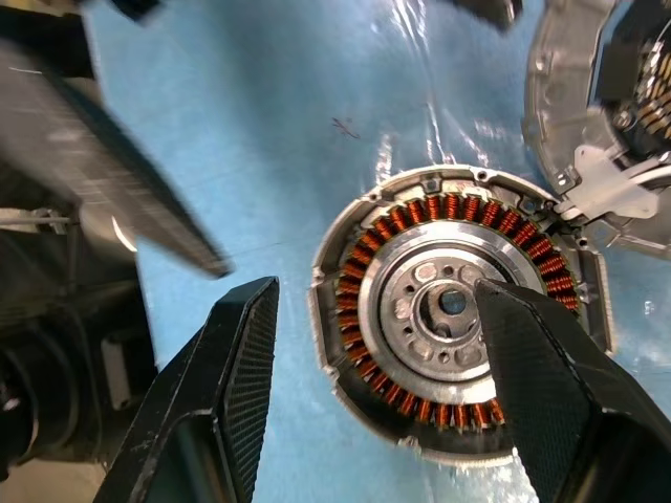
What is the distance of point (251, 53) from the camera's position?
0.639 feet

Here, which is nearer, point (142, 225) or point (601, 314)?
point (142, 225)

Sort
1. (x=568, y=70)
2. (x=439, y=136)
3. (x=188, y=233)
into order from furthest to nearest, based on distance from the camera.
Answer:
(x=439, y=136)
(x=568, y=70)
(x=188, y=233)

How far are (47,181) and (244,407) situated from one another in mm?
54

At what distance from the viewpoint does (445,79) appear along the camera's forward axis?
0.168m

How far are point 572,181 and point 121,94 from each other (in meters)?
0.220

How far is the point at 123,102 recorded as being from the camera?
0.727 ft

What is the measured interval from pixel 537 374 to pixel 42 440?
305 mm

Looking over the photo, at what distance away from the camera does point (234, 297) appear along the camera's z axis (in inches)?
3.26

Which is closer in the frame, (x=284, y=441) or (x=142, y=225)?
(x=142, y=225)

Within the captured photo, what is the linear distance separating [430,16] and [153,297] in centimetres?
19.2

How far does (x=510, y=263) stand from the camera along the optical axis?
4.81 inches

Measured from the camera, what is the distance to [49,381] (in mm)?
265

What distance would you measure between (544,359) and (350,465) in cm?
15.2

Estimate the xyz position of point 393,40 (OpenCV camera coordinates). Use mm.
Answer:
(25, -89, 172)

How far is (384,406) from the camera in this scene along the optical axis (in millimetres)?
141

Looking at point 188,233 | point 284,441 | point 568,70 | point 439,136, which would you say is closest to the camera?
point 188,233

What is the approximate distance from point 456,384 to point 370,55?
0.136 metres

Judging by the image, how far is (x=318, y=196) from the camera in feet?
0.625

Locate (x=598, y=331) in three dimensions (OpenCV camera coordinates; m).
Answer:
(0.075, 0.022, 0.118)

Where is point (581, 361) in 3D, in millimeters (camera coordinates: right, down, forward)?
(38, 16, 64)

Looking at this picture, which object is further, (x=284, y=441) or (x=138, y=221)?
(x=284, y=441)

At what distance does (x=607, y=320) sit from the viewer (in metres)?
0.115
